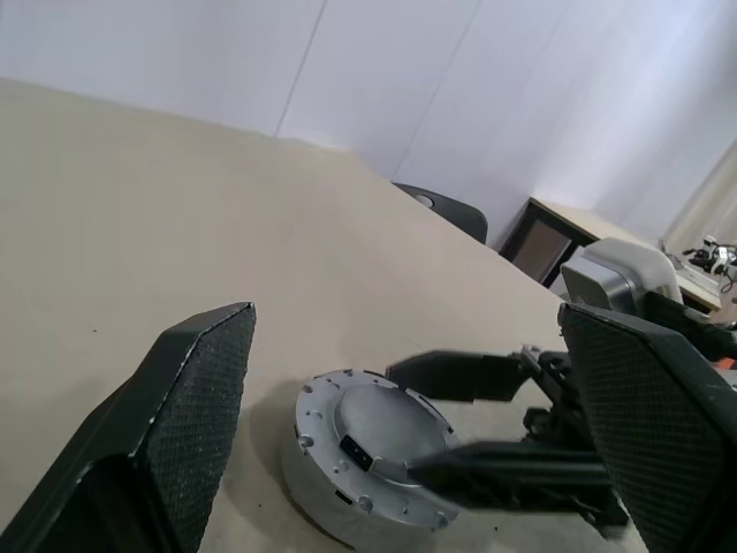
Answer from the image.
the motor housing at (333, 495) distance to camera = 7.2 inches
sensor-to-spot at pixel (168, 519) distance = 2.5 inches
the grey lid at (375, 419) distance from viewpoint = 8.1 inches
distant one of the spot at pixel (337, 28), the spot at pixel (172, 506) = the spot at pixel (337, 28)
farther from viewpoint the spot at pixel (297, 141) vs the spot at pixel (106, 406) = the spot at pixel (297, 141)
